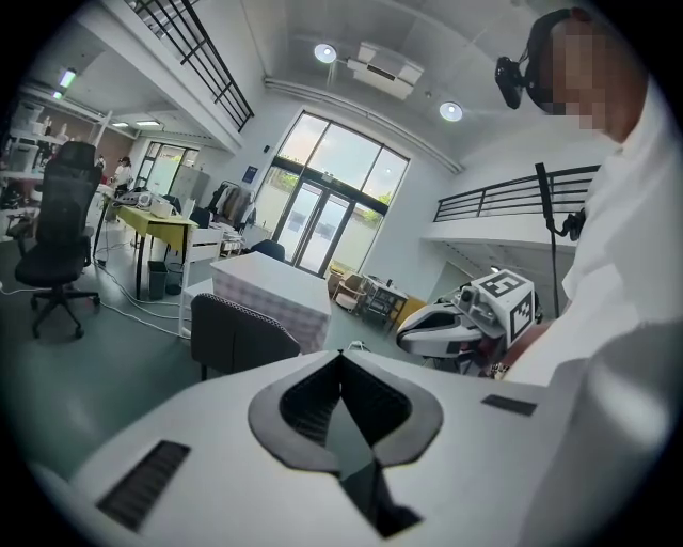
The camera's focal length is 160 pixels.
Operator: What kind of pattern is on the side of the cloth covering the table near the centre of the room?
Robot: A checked pattern
Operator: Does the table @ (272, 290) lie beyond 30cm of the camera?
Robot: Yes
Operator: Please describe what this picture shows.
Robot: A fisheye view from a gripper shows a person in white wearing head-mounted equipment in a bright, high-ceilinged workspace with chairs, tables and tall glass doors.
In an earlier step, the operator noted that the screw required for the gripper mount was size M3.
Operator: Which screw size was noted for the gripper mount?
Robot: The screw size noted for the gripper mount was M3.
Operator: What depth does the camera see pixel (426, 244) at (centimeters)? Reply in plain English.
Robot: Roughly 434cm.
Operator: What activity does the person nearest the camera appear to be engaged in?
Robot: Operating hand-held grippers
